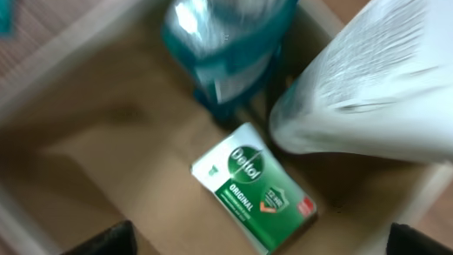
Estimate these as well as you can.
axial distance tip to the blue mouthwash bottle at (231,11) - 2 inches.
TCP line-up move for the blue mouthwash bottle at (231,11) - 1 inch to the left / 3 inches up.
